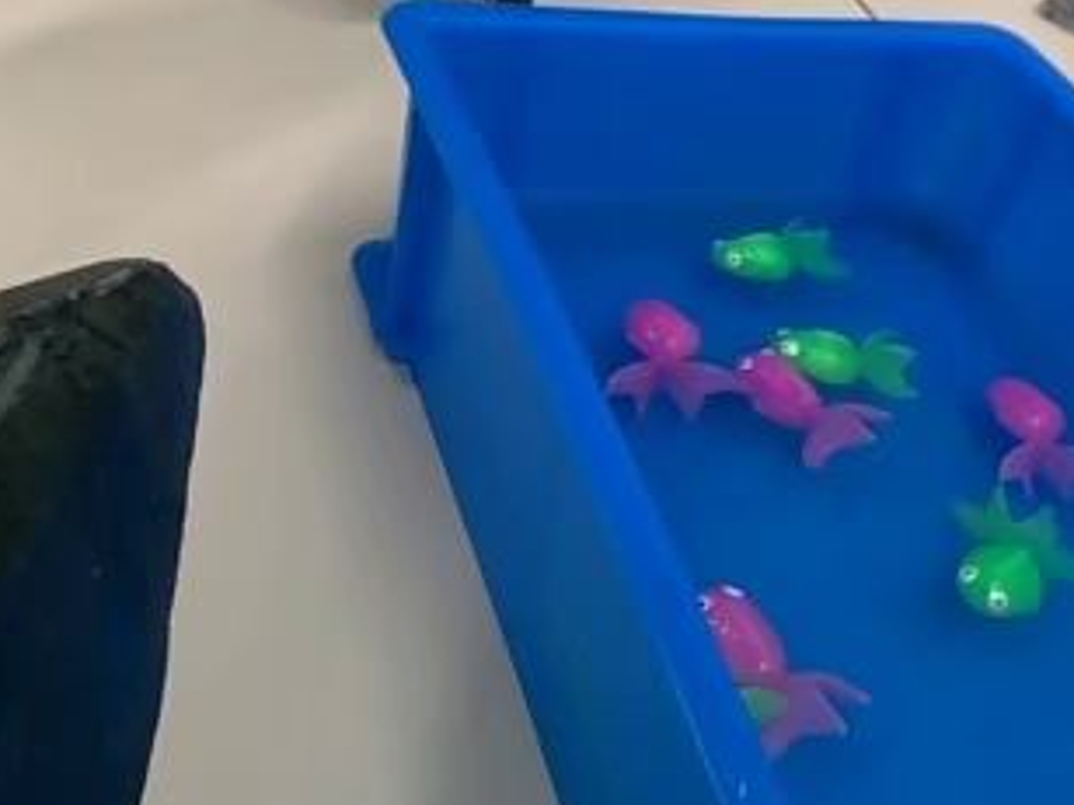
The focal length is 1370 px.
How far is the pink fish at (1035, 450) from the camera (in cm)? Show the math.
Actual size ≈ 3.2 cm
Endpoints: (988, 397), (1073, 493)
Size in the image = sqrt((1073 - 988)^2 + (493 - 397)^2) = 128 px
Distance from the camera = focal length * actual size / size in the image = 1370 * 3.2 / 128 = 34.2 cm
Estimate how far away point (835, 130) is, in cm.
39.7
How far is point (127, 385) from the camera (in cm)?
8.1
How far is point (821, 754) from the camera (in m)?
0.268
